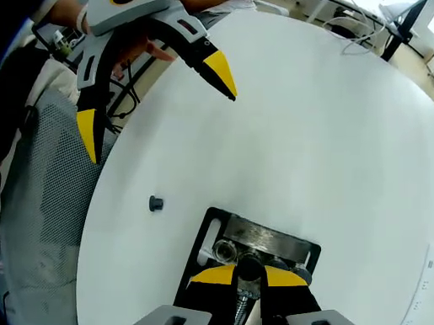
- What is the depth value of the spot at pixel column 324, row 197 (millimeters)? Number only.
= 180
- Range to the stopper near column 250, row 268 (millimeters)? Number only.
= 104
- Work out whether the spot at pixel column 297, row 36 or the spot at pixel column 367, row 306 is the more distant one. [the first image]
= spot at pixel column 297, row 36
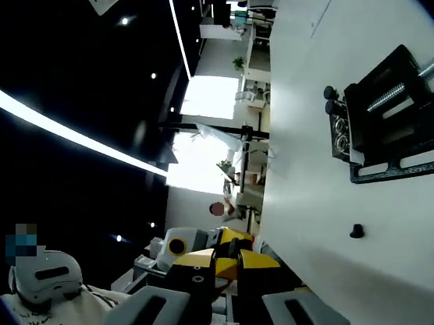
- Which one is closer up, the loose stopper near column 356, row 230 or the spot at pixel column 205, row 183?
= loose stopper near column 356, row 230
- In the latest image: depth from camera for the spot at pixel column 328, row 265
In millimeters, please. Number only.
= 164
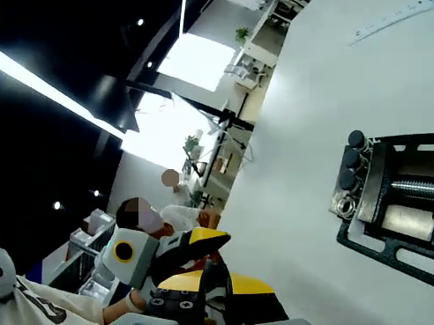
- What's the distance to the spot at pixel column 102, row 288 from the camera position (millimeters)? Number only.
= 1264
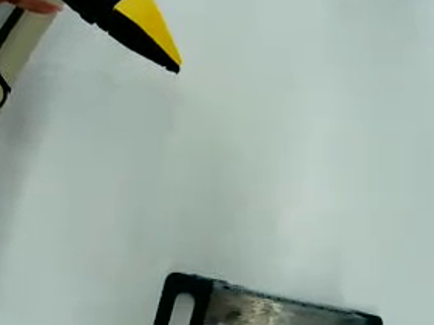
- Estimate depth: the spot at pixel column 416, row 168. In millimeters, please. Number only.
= 208
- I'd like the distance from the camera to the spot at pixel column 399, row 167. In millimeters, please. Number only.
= 209
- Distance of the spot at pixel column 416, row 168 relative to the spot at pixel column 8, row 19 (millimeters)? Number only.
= 1648
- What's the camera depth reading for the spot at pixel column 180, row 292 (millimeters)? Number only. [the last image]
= 177
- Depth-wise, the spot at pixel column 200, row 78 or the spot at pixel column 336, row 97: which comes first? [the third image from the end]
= spot at pixel column 336, row 97
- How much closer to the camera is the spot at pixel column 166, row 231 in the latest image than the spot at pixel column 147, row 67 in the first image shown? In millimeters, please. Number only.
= 1170
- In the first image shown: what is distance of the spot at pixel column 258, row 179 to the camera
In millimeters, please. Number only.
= 199
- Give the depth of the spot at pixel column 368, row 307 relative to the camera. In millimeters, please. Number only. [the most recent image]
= 174
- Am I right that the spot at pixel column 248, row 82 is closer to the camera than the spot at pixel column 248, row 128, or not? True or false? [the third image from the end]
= false
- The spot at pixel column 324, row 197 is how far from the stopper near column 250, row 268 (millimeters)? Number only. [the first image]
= 133
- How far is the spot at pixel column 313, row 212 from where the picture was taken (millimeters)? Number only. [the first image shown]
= 176
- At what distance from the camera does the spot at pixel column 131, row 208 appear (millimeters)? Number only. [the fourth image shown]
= 202
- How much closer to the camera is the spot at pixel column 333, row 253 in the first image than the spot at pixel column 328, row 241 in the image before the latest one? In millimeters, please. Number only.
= 35
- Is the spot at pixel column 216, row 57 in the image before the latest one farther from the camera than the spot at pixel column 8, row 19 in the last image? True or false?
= true
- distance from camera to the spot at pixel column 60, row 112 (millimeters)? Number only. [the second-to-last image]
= 1851
